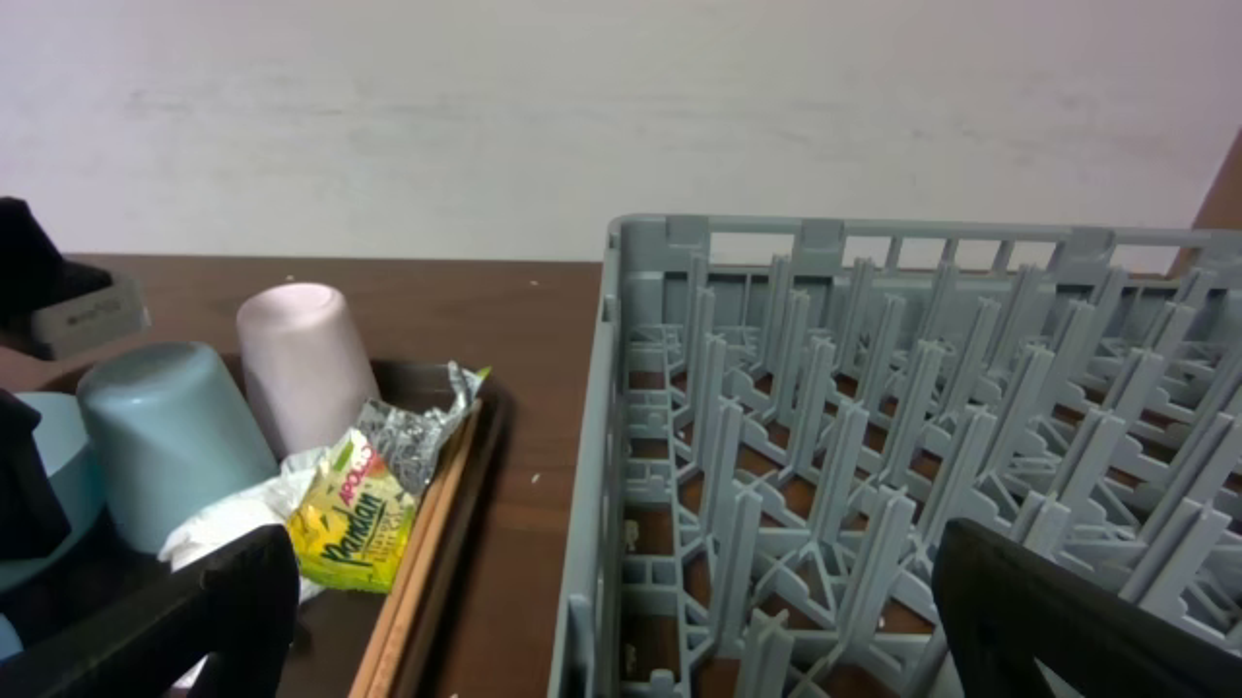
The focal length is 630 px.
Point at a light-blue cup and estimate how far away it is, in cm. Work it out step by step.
Pixel: (179, 443)
Endpoints: (126, 355), (202, 506)
Size in the image = √((202 − 126)² + (506 − 355)²) = 169 px
Actual size ≈ 7.9 cm
Distance from the camera = focal length × actual size ÷ size in the image = 630 × 7.9 ÷ 169 = 29.4 cm
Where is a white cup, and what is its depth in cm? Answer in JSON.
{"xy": [303, 355], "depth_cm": 32.8}
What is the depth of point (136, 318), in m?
0.259
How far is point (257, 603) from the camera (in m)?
0.086
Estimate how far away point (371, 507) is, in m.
0.307
